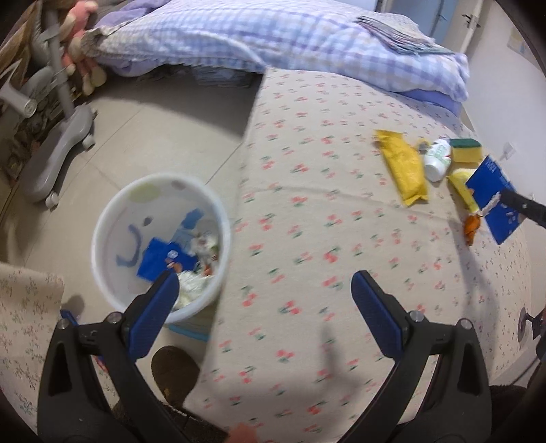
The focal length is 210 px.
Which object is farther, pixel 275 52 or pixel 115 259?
pixel 275 52

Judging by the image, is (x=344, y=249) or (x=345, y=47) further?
(x=345, y=47)

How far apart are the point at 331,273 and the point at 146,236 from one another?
294 millimetres

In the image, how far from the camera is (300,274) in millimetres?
189

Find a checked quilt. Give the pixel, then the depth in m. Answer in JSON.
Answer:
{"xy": [273, 34], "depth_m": 0.386}

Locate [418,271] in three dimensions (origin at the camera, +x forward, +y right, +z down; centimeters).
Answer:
(18.6, 17.6, 6.5)

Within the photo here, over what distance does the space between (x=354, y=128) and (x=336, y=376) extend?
1.038 ft

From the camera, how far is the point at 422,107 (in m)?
0.331

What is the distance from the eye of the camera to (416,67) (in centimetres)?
25.6

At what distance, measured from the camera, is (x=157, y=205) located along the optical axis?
11.36 inches

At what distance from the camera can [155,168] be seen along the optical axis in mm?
626

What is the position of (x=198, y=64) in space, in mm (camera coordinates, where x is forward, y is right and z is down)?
(551, -224, -507)

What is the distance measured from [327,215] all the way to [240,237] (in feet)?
0.306

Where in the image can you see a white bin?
(161, 234)

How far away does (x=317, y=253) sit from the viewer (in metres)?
0.197

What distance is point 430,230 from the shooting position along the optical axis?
0.209 m

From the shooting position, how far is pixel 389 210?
219 mm

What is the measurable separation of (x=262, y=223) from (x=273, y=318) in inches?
3.75

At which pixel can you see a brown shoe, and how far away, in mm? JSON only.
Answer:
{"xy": [175, 374], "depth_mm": 315}

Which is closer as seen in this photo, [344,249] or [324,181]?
[344,249]
